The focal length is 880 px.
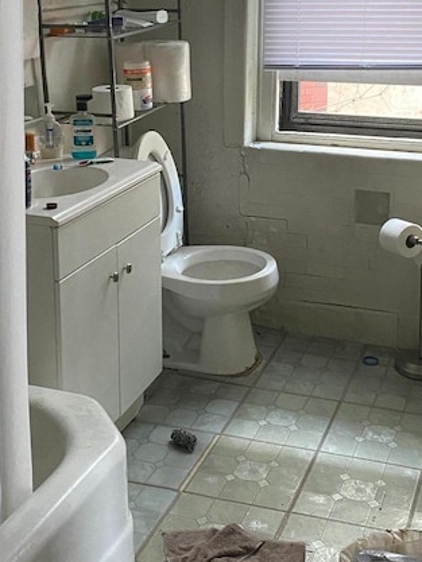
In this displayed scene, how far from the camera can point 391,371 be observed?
3.25m

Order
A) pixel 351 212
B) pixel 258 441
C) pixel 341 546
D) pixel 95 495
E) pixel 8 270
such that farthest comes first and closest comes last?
pixel 351 212 → pixel 258 441 → pixel 341 546 → pixel 95 495 → pixel 8 270

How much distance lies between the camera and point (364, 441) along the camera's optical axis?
280cm

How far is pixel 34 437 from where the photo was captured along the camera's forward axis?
6.92 ft

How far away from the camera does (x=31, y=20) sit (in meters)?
2.72

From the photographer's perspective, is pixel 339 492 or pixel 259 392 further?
pixel 259 392

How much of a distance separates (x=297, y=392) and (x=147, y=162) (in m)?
0.97

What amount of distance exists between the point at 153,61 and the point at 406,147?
0.99 metres

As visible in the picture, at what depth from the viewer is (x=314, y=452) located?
2741 millimetres

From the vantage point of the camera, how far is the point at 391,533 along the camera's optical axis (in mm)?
2047

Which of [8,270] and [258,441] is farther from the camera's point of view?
[258,441]

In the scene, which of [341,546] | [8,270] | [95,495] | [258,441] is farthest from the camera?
[258,441]

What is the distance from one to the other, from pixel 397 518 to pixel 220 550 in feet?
1.62

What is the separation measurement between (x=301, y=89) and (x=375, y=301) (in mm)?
870

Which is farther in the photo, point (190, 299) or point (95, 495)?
point (190, 299)

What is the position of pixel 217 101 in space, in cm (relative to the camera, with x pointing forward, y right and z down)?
(342, 3, -70)

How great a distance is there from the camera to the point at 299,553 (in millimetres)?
2290

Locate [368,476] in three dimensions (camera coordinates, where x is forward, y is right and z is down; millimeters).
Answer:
(2615, 458, 562)

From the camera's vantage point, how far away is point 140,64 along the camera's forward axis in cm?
301

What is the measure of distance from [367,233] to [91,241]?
129 cm

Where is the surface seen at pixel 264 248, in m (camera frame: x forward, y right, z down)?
(3.52, 0.22, -0.13)

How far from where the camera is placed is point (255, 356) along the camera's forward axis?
3296mm

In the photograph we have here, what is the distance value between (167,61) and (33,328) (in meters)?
1.18
